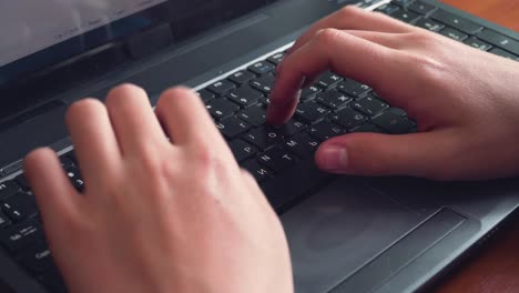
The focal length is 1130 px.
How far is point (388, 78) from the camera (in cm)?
62.6
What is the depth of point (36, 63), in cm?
65.1
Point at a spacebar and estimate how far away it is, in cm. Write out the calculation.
Position in the image: (294, 183)
Edges: (267, 198), (319, 170)
Span in pixels = sqrt((319 - 267)^2 + (198 - 170)^2) = 59 px
True span: about 3.2 cm
Depth = focal length * true span / span in pixels = 1130 * 3.2 / 59 = 61.3 cm
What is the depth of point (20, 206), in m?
0.60
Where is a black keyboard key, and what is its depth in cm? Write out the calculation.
Position in the image: (456, 21)
Edges: (433, 13), (478, 30)
Span in pixels = sqrt((478 - 433)^2 + (30 - 13)^2) = 48 px
True span: about 3.2 cm
Depth = focal length * true span / span in pixels = 1130 * 3.2 / 48 = 75.3 cm
